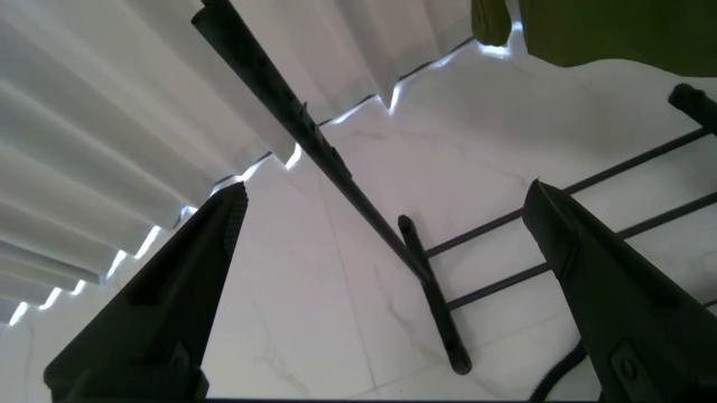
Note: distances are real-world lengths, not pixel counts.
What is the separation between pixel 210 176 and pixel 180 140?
19.2 centimetres

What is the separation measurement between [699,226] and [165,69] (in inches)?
52.60

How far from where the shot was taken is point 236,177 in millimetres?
1379

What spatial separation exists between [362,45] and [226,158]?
2.054ft

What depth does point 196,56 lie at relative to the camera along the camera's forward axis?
101.6 cm

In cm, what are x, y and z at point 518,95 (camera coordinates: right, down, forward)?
(47.4, -31.7, 105.8)

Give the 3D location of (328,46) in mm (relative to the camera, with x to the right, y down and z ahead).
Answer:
(-85, -491, 1129)

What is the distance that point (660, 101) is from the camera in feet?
2.855

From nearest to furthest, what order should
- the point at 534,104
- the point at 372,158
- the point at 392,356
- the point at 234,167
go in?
the point at 392,356 < the point at 534,104 < the point at 372,158 < the point at 234,167

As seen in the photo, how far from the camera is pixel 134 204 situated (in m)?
1.290

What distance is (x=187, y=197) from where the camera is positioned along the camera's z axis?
133.4 centimetres

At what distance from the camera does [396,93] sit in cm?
127.2

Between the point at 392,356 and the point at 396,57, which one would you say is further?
the point at 396,57

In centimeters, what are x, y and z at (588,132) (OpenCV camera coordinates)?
(58.5, -18.0, 90.7)

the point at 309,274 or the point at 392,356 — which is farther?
the point at 309,274

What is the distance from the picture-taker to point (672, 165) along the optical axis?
0.785 metres

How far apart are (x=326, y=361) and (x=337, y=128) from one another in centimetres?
78.5

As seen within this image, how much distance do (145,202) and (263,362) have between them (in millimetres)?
763

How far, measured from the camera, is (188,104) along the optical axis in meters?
1.134

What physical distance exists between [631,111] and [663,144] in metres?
0.121

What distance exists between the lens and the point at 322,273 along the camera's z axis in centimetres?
102.3

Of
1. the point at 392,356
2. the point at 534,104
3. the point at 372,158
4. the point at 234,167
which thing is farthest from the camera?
the point at 234,167
